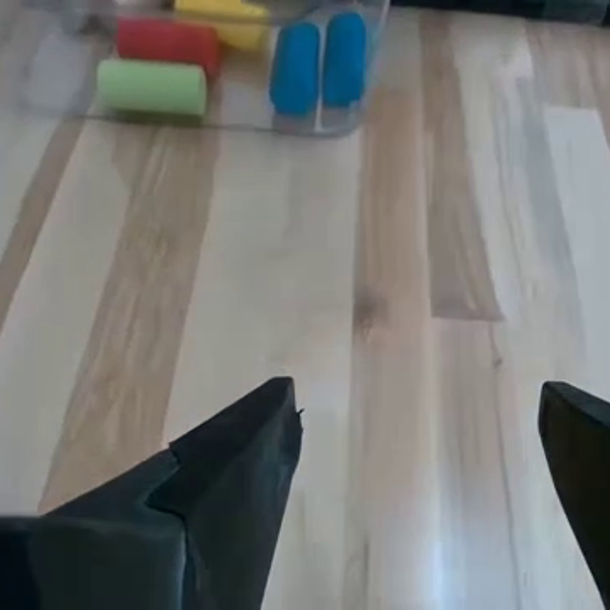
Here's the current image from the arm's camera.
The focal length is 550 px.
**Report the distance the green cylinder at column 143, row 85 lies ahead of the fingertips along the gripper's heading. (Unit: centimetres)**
26.3 centimetres.

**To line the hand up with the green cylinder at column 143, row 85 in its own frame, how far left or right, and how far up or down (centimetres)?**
It's 15.1 centimetres left and 6.5 centimetres up.

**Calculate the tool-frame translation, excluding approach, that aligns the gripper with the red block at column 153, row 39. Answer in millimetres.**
The gripper should go 150 millimetres left and 93 millimetres up.

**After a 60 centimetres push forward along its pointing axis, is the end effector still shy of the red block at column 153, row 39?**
no

